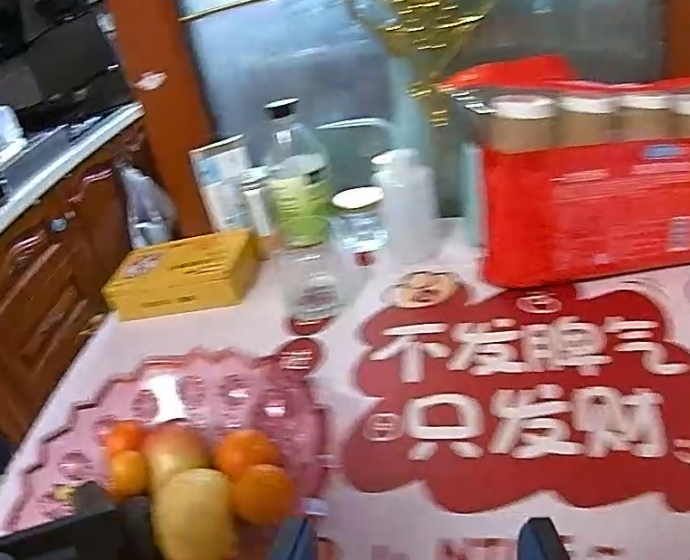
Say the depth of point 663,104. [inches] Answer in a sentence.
The range from the camera to point 663,104 is 18.6 in.

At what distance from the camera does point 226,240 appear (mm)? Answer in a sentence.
The distance between the lens and point 226,240 is 689 mm.

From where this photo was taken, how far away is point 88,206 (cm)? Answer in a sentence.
Point 88,206 appears at a camera distance of 167.5 cm.

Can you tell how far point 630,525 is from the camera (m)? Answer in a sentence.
The distance from the camera to point 630,525 is 0.315 m.

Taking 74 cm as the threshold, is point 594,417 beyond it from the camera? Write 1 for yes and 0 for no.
0

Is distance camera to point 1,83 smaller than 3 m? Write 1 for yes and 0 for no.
1

